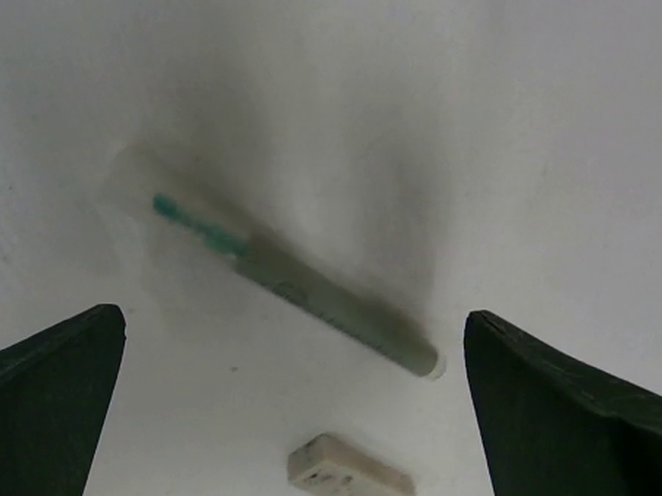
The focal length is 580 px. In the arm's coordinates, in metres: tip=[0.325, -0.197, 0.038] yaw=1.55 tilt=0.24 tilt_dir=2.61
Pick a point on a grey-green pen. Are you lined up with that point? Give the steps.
Grey-green pen: pixel (288, 285)
Where the gripper would land: (285, 278)
Error right in the image ≈ 0.001 m
Error up in the image ≈ -0.003 m
Image right, in the arm's axes = (cos(yaw), sin(yaw)) = (cos(1.55), sin(1.55)) = (0.021, 1.000)
Image up, in the arm's axes = (-sin(yaw), cos(yaw)) = (-1.000, 0.021)
Move = error right × image right + error up × image up = 0.001 × (0.021, 1.000) + (-0.003) × (-1.000, 0.021) = (0.003, 0.001) m
Goal = tip + move = (0.325, -0.197) + (0.003, 0.001) = (0.328, -0.196) m
Distance to move = √(0.003² + 0.001²) = 0.003 m
Lined up (within 0.02 m)? 0.003 < 0.02, so yes
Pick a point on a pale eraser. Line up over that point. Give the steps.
Pale eraser: pixel (350, 477)
Where the gripper would land: (285, 278)
Error right in the image ≈ 0.022 m
Error up in the image ≈ -0.094 m
Image right, in the arm's axes = (cos(yaw), sin(yaw)) = (cos(1.55), sin(1.55)) = (0.021, 1.000)
Image up, in the arm's axes = (-sin(yaw), cos(yaw)) = (-1.000, 0.021)
Move = error right × image right + error up × image up = 0.022 × (0.021, 1.000) + (-0.094) × (-1.000, 0.021) = (0.094, 0.020) m
Goal = tip + move = (0.325, -0.197) + (0.094, 0.020) = (0.419, -0.177) m
Distance to move = √(0.094² + 0.020²) = 0.096 m
Lined up already (within 0.02 m)? 0.096 ≥ 0.02, so no
